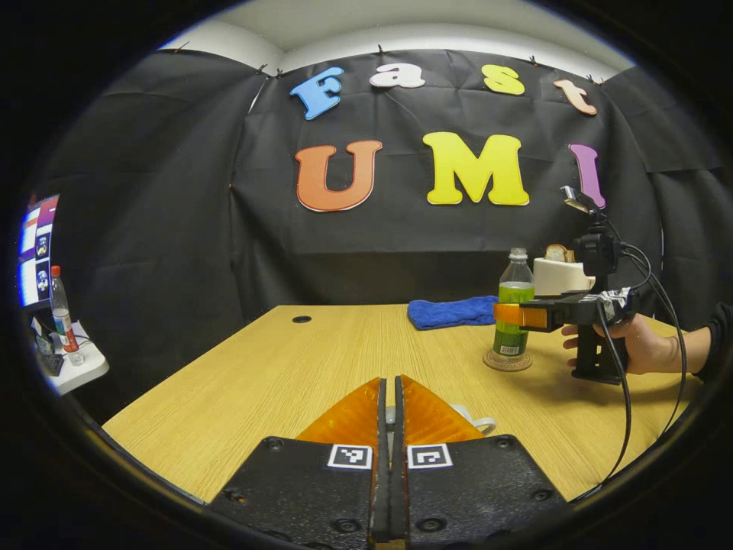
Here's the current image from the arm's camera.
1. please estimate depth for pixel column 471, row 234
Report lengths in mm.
682
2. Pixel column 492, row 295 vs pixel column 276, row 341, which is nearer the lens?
pixel column 276, row 341
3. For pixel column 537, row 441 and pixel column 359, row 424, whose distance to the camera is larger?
pixel column 537, row 441
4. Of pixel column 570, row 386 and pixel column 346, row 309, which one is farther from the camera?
pixel column 346, row 309
